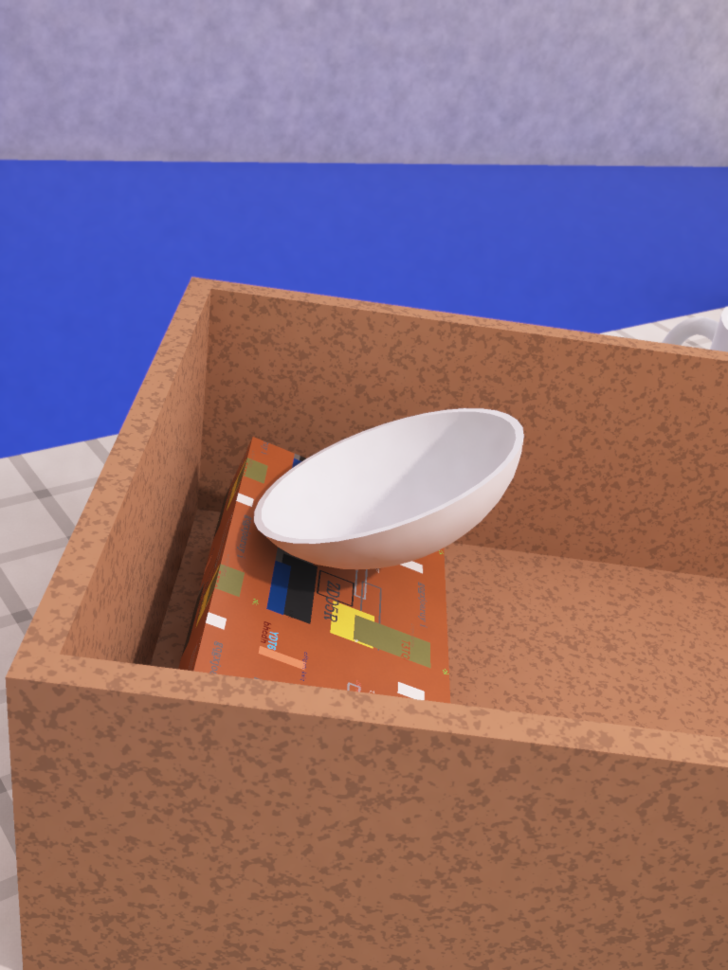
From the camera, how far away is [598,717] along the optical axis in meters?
0.446

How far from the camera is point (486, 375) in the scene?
0.488 metres

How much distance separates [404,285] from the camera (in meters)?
2.834

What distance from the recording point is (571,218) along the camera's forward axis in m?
3.517

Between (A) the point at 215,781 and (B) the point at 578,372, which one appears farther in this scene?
(B) the point at 578,372

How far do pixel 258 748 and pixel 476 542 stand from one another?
0.283 metres

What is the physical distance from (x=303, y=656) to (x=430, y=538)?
0.061 m

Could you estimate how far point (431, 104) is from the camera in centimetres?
371.0

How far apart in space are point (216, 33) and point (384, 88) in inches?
23.93

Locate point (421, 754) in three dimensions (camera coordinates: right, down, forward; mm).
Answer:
(14, 67, 268)

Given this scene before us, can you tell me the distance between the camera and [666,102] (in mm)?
4089

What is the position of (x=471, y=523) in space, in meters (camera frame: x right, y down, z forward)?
(0.038, 0.014, 0.386)

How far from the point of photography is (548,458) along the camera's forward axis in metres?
0.510

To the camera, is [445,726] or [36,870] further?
[36,870]

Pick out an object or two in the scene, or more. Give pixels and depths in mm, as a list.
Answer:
- bowl (393, 490): 456 mm

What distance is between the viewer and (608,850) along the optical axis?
28.4cm

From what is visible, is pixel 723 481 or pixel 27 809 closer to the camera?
pixel 27 809

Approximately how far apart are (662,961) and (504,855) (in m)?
0.065
